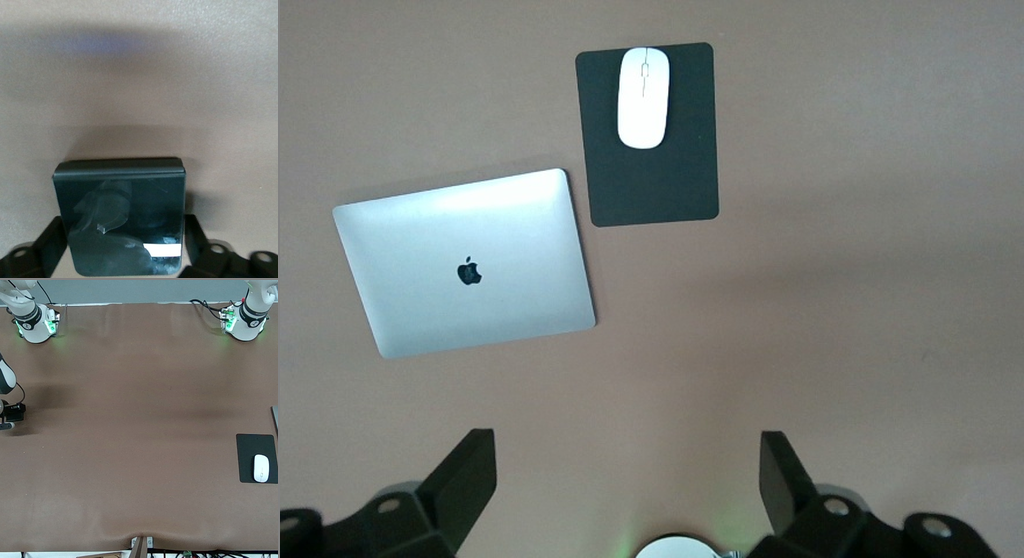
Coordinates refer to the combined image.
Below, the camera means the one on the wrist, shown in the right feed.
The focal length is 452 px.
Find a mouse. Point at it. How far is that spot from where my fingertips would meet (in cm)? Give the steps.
Where the fingertips would meet: pixel (627, 454), depth: about 16.4 cm
Mouse: pixel (643, 81), depth: about 52.3 cm
Ahead = object depth - fingertip depth = 52.3 - 16.4 = 35.9 cm
Right of the fingertips: about -0.4 cm
Down from the fingertips: about -29.9 cm
Total distance = sqrt(ahead^2 + right^2 + down^2) = sqrt(35.9^2 + (-0.4)^2 + (-29.9)^2) = 46.7 cm
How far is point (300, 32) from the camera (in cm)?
52.7
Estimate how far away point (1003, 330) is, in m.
0.624
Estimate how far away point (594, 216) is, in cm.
58.2
